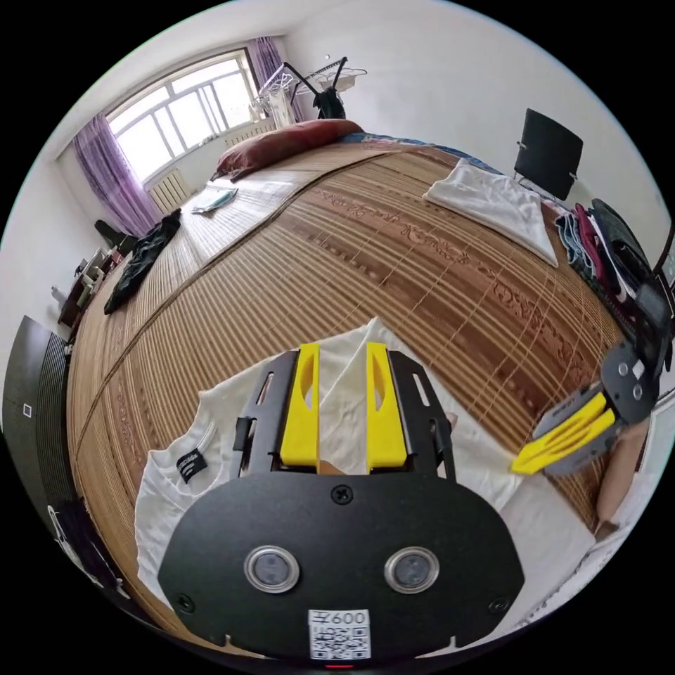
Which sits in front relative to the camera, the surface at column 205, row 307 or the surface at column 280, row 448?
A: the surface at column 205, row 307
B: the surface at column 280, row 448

B

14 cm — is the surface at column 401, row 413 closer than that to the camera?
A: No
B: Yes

B

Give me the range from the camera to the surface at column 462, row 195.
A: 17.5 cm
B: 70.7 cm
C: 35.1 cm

C

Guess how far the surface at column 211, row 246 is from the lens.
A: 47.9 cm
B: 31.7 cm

A

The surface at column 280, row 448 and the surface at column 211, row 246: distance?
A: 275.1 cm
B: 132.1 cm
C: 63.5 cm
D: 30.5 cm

C

